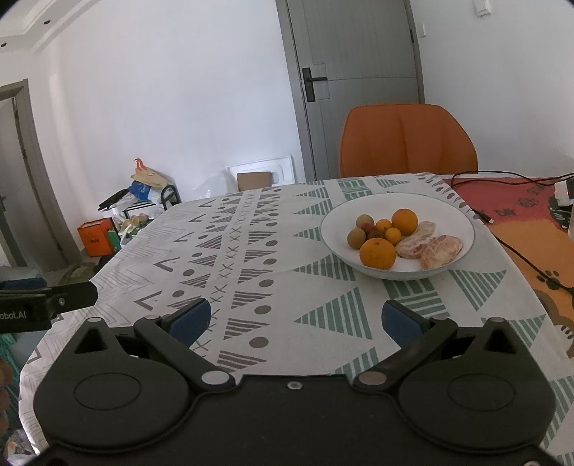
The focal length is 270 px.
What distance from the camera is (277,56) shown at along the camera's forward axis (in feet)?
4.782

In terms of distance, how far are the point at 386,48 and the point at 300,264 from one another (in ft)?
5.691

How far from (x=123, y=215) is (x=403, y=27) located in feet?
8.636

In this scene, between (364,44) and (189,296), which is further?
(364,44)

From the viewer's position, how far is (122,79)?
1.508 metres

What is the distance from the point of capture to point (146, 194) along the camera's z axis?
1.738 meters

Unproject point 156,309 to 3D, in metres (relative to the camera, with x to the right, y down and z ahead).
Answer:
(-0.185, 0.097, 0.317)

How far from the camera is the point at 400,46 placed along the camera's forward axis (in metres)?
1.346

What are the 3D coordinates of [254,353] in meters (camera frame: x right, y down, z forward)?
(-0.039, 0.113, 0.241)

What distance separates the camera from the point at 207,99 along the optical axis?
1618 millimetres

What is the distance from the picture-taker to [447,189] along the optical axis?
45.8 cm

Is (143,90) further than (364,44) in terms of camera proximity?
Yes

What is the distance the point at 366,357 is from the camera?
8.55 inches

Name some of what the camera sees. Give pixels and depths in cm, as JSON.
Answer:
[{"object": "grey door", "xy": [359, 72], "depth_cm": 147.3}, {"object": "patterned tablecloth", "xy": [287, 272], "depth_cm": 34.6}, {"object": "white bowl", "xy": [448, 212], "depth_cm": 34.7}, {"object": "orange chair", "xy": [407, 140], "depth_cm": 80.9}]

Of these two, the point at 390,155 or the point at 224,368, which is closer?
the point at 224,368

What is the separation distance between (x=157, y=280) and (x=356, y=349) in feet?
1.013

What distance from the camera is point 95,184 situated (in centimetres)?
195.5

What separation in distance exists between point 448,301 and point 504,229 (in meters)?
0.219
